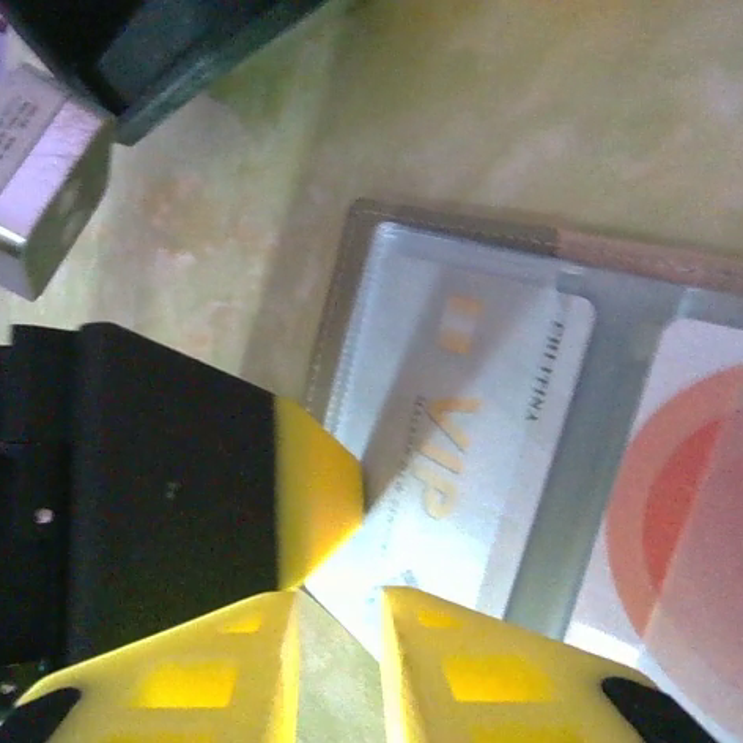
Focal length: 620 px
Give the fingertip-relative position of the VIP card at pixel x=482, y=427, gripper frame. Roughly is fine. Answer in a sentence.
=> Along the gripper's own axes, the VIP card at pixel x=482, y=427 is offset from the fingertips by 31 mm to the right, 9 mm up and 44 mm forward.
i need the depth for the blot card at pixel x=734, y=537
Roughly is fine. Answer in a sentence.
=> The image puts the blot card at pixel x=734, y=537 at a depth of 91 mm.
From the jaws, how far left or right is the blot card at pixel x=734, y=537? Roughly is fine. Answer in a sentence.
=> Seen from the wrist camera, the blot card at pixel x=734, y=537 is offset from the fingertips by 59 mm to the right.
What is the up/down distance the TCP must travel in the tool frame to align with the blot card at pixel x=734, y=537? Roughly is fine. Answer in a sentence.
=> The end-effector-frame vertical offset from the gripper line to the blot card at pixel x=734, y=537 comes out to 12 mm up.
